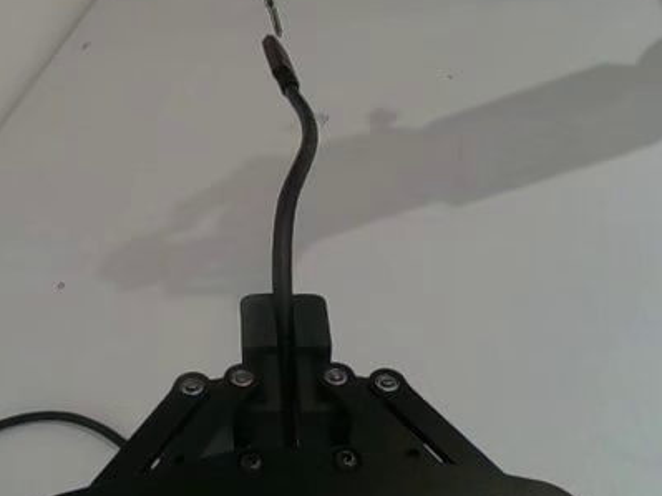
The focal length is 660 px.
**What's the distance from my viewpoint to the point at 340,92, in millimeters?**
480 mm

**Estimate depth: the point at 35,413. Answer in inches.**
12.4 in

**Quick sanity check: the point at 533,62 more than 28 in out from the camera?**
nope

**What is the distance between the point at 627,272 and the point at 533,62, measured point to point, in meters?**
0.199 m

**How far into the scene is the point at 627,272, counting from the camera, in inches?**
12.9 in

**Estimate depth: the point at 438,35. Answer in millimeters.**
516 mm

